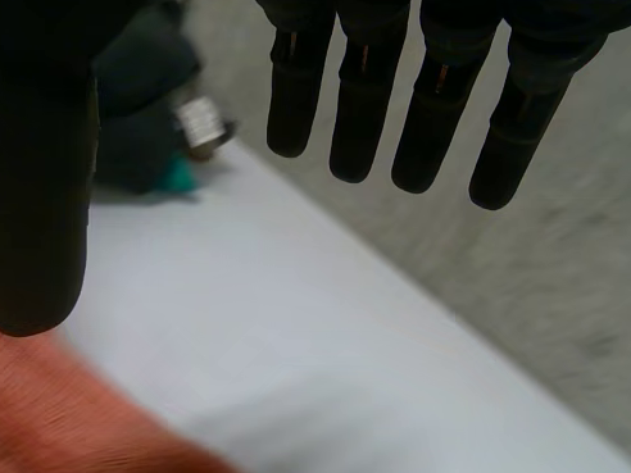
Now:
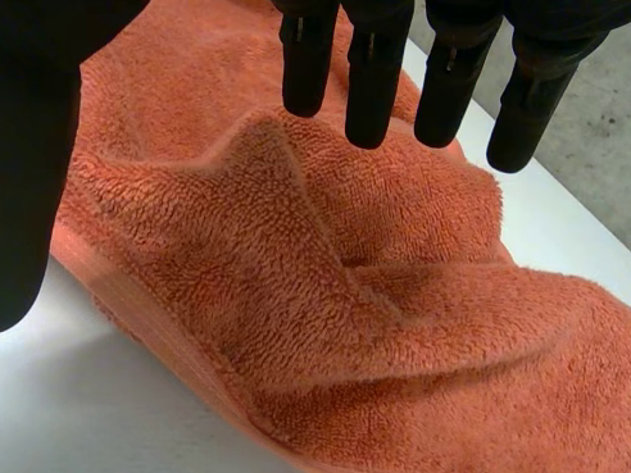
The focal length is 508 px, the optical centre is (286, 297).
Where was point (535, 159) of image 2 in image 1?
[529, 378]
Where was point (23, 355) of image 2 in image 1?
out of view
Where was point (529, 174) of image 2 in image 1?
[524, 404]
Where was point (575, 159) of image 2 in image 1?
[573, 379]
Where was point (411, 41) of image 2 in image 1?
[381, 258]
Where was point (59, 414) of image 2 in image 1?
out of view
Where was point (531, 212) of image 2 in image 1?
[534, 465]
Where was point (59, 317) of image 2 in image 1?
out of view
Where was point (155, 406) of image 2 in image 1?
out of view
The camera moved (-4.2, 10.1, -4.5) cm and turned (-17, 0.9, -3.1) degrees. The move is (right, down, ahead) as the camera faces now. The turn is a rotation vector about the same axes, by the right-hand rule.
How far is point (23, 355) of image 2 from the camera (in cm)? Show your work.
In image 1: out of view, so can't triangulate
Estimated depth ≈ 15.6 cm
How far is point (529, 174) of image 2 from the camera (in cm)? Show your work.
In image 1: (524, 404)
Lens distortion: small
Without the rotation = (524, 404) rotated by (17, -0.9, 3.1) degrees = (508, 264)
Shift in y = 264 − 174 = 90 px
Pixels from centre = 264 − 297 = -33 px
Depth = (focal length × move down − pixels from centre × move ahead) ÷ shift = (508 × 10.1 − (-33) × (-4.5)) ÷ 90 = (5130.8 − 148.5) ÷ 90 = 4982.3 ÷ 90 = 55.4 cm
